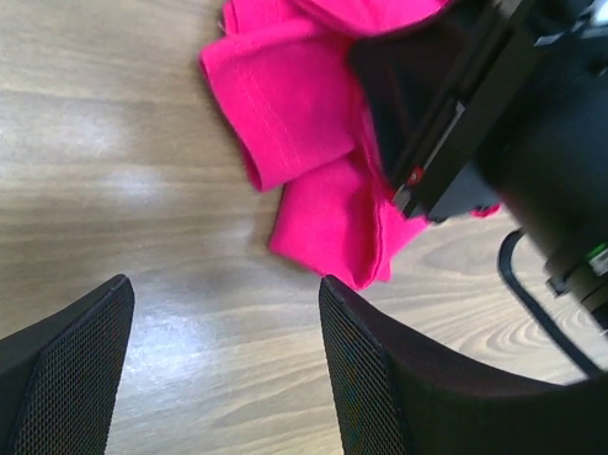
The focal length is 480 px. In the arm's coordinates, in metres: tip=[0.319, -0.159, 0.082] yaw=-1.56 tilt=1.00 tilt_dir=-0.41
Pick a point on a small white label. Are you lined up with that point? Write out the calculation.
Small white label: at (607, 258)
Spot straight below the gripper: (143, 270)
Error right in the picture ≈ 0.060 m
Error up in the picture ≈ 0.010 m
Picture right, in the arm's axes = (cos(yaw), sin(yaw)) = (cos(-1.56), sin(-1.56)) = (0.011, -1.000)
Picture up, in the arm's axes = (-sin(yaw), cos(yaw)) = (1.000, 0.011)
Move = error right × picture right + error up × picture up = 0.060 × (0.011, -1.000) + 0.010 × (1.000, 0.011) = (0.011, -0.060) m
Target = tip + move = (0.319, -0.159) + (0.011, -0.060) = (0.330, -0.219) m
Distance to move = √(0.011² + (-0.060)²) = 0.061 m
Lined up (within 0.02 m)? 0.061 ≥ 0.02, so no
